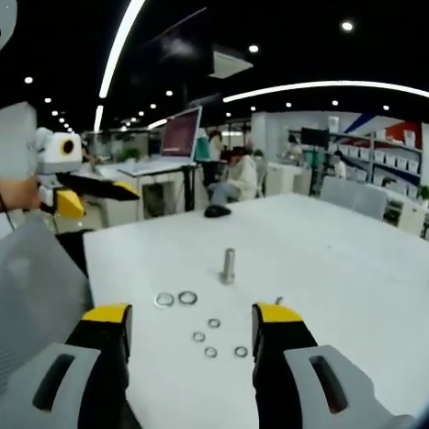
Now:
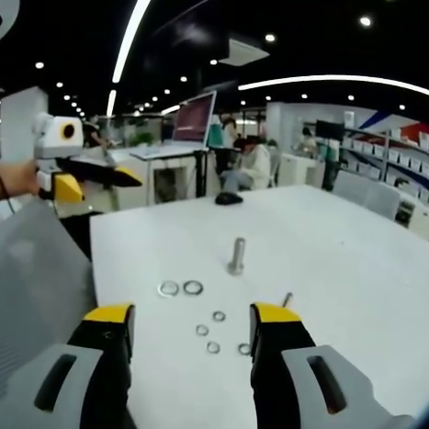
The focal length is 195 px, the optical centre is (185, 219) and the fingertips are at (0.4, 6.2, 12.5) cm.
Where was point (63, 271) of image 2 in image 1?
[60, 287]
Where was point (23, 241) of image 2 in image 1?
[21, 258]
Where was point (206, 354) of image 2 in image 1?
[203, 358]
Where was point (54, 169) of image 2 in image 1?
[55, 184]
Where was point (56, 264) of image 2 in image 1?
[53, 280]
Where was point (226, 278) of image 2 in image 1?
[218, 288]
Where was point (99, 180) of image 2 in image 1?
[99, 194]
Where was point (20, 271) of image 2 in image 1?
[19, 288]
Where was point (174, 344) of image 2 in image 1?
[172, 350]
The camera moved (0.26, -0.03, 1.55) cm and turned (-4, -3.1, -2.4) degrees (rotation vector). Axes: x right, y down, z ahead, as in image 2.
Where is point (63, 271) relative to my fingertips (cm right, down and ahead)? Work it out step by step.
Same point in image 1: (60, 287)
Lens distortion: too large to triangulate
Depth: about 26.1 cm
Right of the camera: about -19.4 cm
Down from the camera: about 8.3 cm
Offset = (right, down, depth) - fingertips = (-19.4, 8.3, 26.1) - (0.4, 6.2, 12.5) = (-19.8, 2.1, 13.6) cm
Between the fingers? no
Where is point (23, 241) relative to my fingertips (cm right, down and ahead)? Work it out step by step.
Same point in image 1: (21, 258)
Lens distortion: too large to triangulate
Depth: about 19.6 cm
Right of the camera: about -21.9 cm
Down from the camera: about 2.9 cm
Offset = (right, down, depth) - fingertips = (-21.9, 2.9, 19.6) - (0.4, 6.2, 12.5) = (-22.3, -3.3, 7.1) cm
Between the fingers? no
